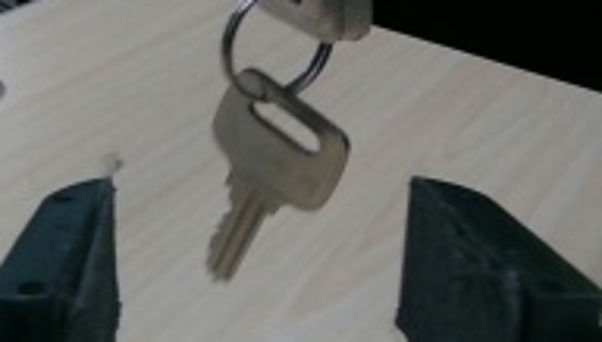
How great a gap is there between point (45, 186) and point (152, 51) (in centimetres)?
18.8

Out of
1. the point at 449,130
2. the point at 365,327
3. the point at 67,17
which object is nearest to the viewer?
the point at 365,327

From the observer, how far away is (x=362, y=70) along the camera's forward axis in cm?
50.1

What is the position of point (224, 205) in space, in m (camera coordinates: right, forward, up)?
(-0.042, 0.362, -0.018)

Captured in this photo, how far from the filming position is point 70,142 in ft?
1.310

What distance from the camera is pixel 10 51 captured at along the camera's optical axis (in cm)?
49.7

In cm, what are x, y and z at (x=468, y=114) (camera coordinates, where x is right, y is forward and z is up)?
(10.5, 44.9, 3.6)

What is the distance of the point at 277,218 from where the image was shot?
358 mm

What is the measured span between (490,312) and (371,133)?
1.160 ft

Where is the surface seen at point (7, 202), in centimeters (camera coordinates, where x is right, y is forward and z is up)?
(-15.6, 34.4, -1.7)

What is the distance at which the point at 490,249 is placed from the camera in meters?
0.082

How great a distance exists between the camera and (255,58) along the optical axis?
515 mm

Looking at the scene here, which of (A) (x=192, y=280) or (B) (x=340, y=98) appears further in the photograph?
(B) (x=340, y=98)

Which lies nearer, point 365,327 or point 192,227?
point 365,327

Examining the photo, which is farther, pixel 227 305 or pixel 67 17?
pixel 67 17

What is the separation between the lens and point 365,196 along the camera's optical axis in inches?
14.96

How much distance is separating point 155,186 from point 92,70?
0.157 m

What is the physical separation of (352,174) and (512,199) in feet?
0.278

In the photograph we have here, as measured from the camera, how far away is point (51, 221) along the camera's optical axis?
0.082 meters

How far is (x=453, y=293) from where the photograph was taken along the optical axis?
0.088 metres

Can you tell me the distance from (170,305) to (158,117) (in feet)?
0.559

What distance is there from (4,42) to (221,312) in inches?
13.13

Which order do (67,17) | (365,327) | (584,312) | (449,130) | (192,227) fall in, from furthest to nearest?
(67,17)
(449,130)
(192,227)
(365,327)
(584,312)
